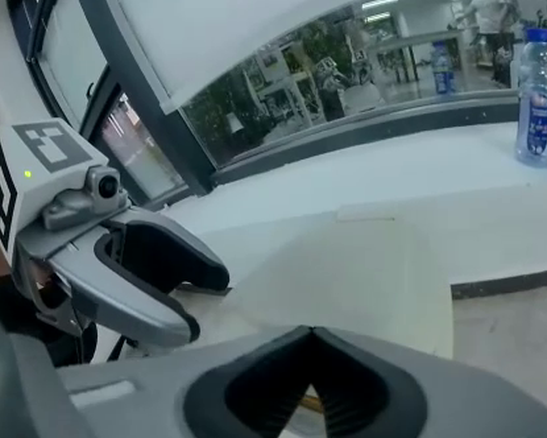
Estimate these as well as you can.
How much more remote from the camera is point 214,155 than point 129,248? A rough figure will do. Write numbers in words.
Seven hundred eleven millimetres.

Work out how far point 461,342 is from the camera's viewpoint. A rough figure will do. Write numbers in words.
Three hundred nine millimetres.

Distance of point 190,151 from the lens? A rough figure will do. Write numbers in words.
Seven hundred ninety-one millimetres.

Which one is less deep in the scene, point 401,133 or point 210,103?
Point 401,133.

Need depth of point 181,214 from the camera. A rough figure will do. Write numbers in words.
Eight hundred thirty-one millimetres.

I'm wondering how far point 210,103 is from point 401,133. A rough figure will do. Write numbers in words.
Six hundred eighty-nine millimetres.

